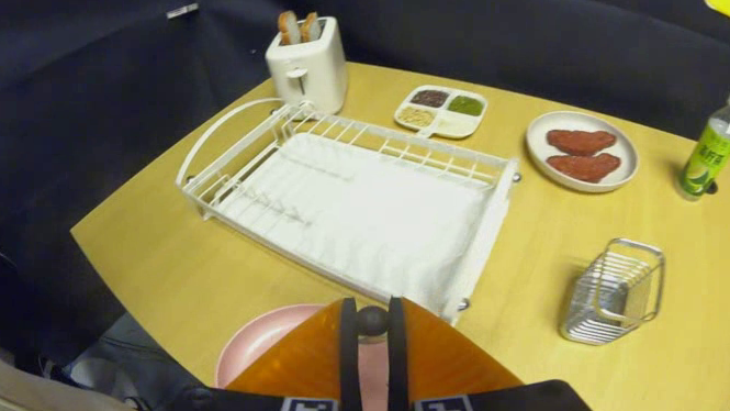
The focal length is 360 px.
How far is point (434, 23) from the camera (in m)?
0.745
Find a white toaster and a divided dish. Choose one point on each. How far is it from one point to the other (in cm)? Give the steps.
White toaster: pixel (307, 63), depth ≈ 57.3 cm
Divided dish: pixel (441, 112), depth ≈ 64.3 cm
Offset in the image plane ≈ 24.8 cm
Depth offset = 64.3 - 57.3 = 7.0 cm
Straight-line distance = sqrt(offset in the image plane^2 + depth offset^2) = sqrt(24.8^2 + 7.0^2) = 25.8 cm
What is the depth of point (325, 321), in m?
0.119
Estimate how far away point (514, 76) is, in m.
0.750
